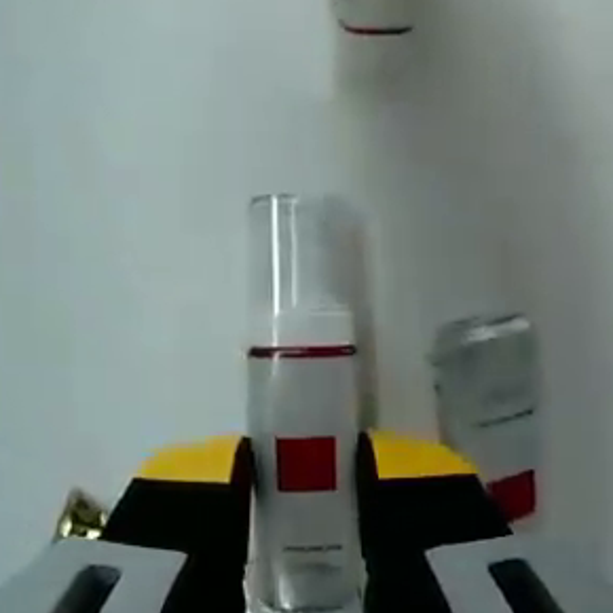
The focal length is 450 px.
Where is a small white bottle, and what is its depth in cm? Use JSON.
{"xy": [301, 349], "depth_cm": 11.0}
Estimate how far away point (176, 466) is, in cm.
8.6
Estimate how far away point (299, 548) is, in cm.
9.3
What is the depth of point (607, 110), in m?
0.149
